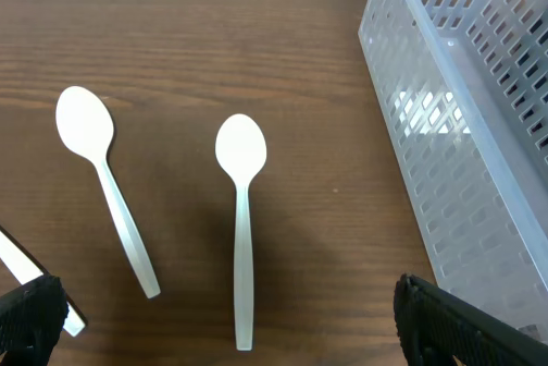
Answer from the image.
To set a sponge in the same half of the image as the part of the white basket at column 465, row 34, should the robot put it in the right or left half?
right
Suppose the right side of the image were blacked out. Would the part of the white basket at column 465, row 34 be hidden?
yes
